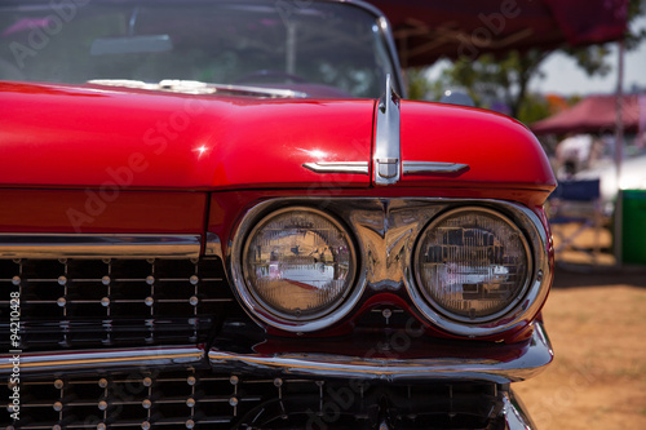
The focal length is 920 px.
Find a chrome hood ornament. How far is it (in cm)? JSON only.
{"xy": [388, 138], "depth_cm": 106.9}
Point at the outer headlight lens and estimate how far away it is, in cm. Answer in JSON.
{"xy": [472, 265], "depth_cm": 109.1}
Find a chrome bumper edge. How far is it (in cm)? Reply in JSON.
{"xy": [392, 367], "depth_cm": 107.0}
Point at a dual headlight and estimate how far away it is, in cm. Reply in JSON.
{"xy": [330, 269], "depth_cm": 109.1}
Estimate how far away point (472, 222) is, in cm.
109.9
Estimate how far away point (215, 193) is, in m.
1.094
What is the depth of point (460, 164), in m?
1.067
